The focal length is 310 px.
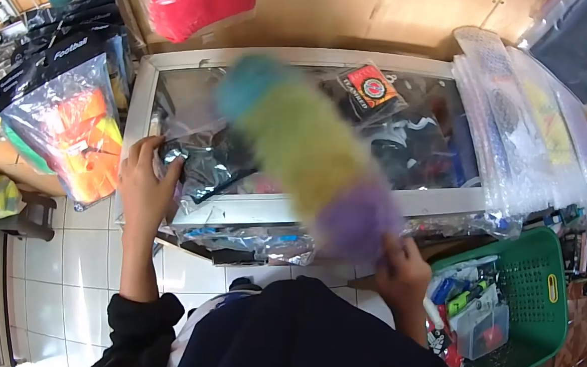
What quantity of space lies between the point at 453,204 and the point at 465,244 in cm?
51.6

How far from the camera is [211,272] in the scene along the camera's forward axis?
54.02 inches

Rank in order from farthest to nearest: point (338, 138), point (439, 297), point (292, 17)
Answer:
point (439, 297) > point (292, 17) > point (338, 138)

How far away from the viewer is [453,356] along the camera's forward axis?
0.80 metres

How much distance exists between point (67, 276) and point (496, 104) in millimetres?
1841

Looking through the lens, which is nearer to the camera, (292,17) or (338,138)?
(338,138)

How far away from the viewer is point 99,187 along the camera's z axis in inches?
17.74

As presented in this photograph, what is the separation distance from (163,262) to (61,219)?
0.67 m

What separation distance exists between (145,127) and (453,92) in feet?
1.97

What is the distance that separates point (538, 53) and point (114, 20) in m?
0.50

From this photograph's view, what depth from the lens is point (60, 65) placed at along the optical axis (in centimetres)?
29.3

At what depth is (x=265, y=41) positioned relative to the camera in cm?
54.4

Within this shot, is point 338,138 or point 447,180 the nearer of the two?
point 338,138

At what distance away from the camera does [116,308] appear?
331 millimetres

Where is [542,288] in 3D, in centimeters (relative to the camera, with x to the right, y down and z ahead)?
(87.5, 36.4, 76.6)

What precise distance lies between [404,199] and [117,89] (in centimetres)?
46.4

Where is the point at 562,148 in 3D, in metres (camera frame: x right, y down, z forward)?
(0.553, -0.071, 0.449)

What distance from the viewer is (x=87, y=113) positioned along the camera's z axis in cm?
35.6

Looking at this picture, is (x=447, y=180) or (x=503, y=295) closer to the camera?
(x=447, y=180)

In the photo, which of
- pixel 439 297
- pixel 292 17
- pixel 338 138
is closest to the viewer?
pixel 338 138

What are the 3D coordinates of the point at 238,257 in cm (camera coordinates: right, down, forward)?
(-19.0, 25.8, 104.0)

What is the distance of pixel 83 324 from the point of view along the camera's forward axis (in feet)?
3.89

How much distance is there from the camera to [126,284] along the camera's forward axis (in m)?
0.33
